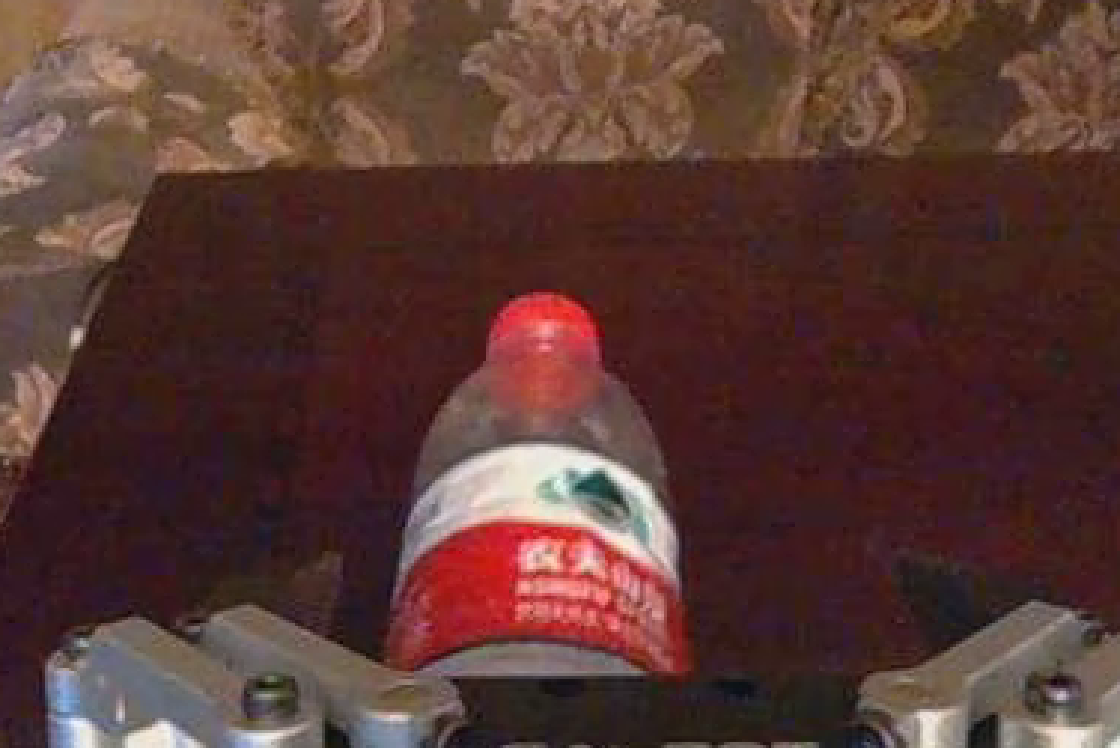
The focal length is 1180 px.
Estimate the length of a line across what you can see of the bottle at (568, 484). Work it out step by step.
True size: about 5.7 cm
Edges: (415, 484), (665, 484)
Size in the image = 665 - 415 = 250 px
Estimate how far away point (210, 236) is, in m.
0.468
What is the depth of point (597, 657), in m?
0.217
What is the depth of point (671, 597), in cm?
24.8
